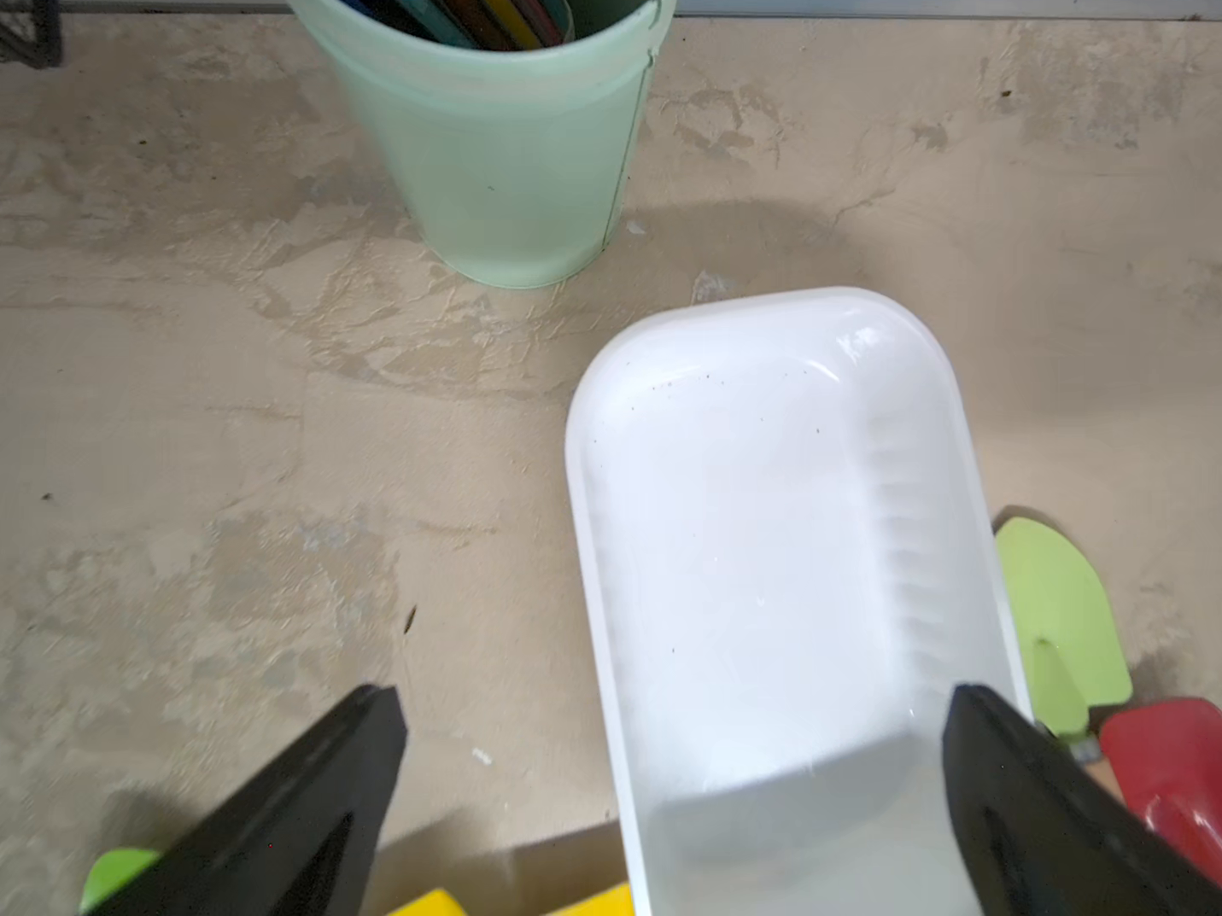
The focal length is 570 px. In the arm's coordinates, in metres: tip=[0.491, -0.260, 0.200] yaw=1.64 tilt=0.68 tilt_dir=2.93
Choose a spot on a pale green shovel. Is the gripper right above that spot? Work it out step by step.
Pale green shovel: at (1075, 668)
Where the gripper would land: (608, 603)
Offset right in the picture ≈ 0.254 m
Offset up in the picture ≈ -0.050 m
Picture right, in the arm's axes = (cos(yaw), sin(yaw)) = (cos(1.64), sin(1.64)) = (-0.069, 0.998)
Picture up, in the arm's axes = (-sin(yaw), cos(yaw)) = (-0.998, -0.069)
Move = offset right · picture right + offset up · picture up = 0.254 · (-0.069, 0.998) + (-0.050) · (-0.998, -0.069) = (0.032, 0.257) m
New position = tip + move = (0.491, -0.260) + (0.032, 0.257) = (0.523, -0.003) m
Distance to move = √(0.032² + 0.257²) = 0.259 m
Lined up (within 0.02 m)? 0.259 ≥ 0.02, so no
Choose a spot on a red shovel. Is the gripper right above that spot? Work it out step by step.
Red shovel: at (1166, 747)
Where the gripper would land: (608, 603)
Offset right in the picture ≈ 0.292 m
Offset up in the picture ≈ -0.083 m
Picture right, in the arm's axes = (cos(yaw), sin(yaw)) = (cos(1.64), sin(1.64)) = (-0.069, 0.998)
Picture up, in the arm's axes = (-sin(yaw), cos(yaw)) = (-0.998, -0.069)
Move = offset right · picture right + offset up · picture up = 0.292 · (-0.069, 0.998) + (-0.083) · (-0.998, -0.069) = (0.063, 0.297) m
New position = tip + move = (0.491, -0.260) + (0.063, 0.297) = (0.554, 0.037) m
Distance to move = √(0.063² + 0.297²) = 0.304 m
Lined up (within 0.02 m)? 0.304 ≥ 0.02, so no
